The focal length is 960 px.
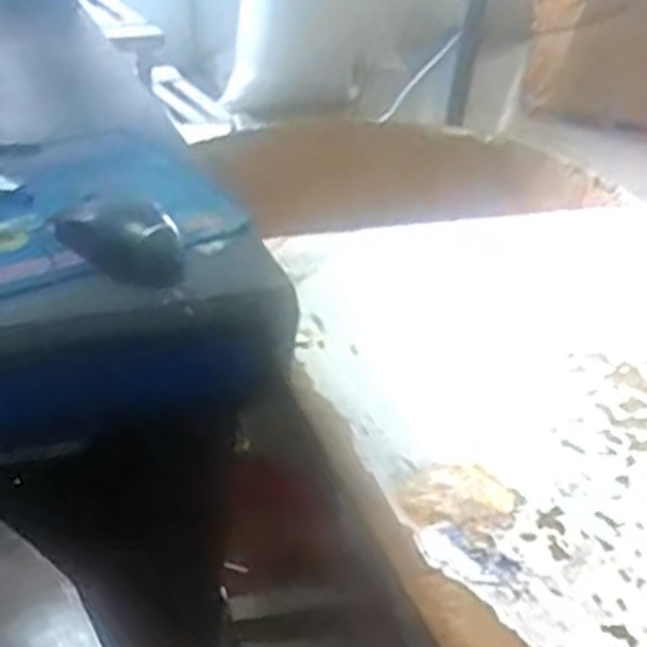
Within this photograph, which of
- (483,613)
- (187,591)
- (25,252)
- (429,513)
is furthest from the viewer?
(187,591)

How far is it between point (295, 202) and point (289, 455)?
430mm

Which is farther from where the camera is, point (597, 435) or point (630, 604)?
point (597, 435)

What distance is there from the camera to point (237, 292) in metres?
0.704

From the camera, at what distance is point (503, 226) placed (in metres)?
1.004

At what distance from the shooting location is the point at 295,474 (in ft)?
3.824

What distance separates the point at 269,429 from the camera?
3.700ft

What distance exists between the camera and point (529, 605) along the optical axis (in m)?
0.558

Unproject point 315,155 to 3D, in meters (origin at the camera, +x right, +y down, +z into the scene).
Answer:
(-0.016, -0.243, 1.478)

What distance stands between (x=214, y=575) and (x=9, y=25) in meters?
0.687

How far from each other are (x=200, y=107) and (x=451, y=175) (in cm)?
143.5

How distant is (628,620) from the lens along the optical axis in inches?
22.05

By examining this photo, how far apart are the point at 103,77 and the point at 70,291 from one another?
1.226 ft

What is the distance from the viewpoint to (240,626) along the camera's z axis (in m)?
1.165

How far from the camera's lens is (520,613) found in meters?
0.553

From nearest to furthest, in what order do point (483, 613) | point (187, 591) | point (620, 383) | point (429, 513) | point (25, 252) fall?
point (483, 613) → point (429, 513) → point (25, 252) → point (620, 383) → point (187, 591)

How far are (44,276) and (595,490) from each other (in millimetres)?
408

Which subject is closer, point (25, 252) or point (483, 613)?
point (483, 613)

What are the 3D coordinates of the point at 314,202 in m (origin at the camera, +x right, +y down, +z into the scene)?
(-0.017, -0.171, 1.444)

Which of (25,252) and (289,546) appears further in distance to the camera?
(289,546)

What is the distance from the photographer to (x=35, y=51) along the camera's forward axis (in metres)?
1.133

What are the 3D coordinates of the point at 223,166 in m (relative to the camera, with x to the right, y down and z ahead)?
(-0.146, -0.219, 1.408)

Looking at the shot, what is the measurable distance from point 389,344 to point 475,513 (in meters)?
0.203
